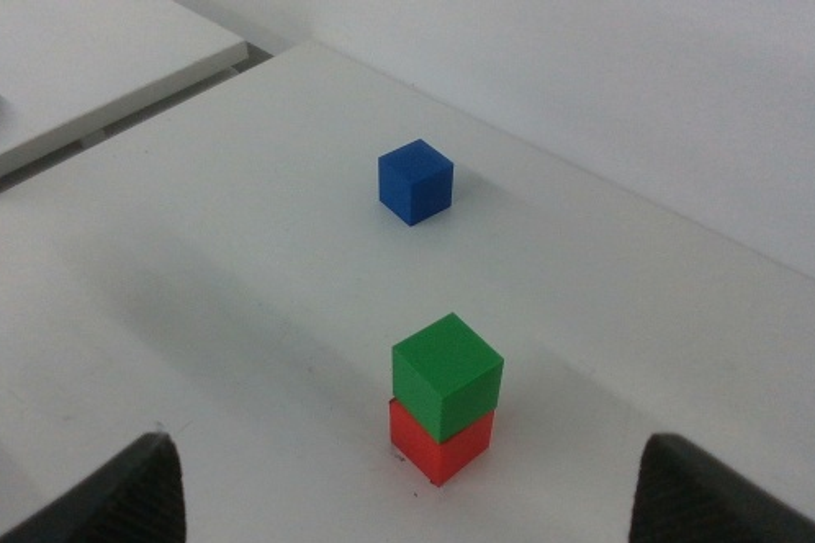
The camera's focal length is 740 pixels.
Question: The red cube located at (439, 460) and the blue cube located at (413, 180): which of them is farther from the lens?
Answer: blue cube

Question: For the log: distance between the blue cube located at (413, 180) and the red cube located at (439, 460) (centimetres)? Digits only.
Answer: 27.4

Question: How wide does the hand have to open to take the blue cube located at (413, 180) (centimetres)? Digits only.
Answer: 7.7

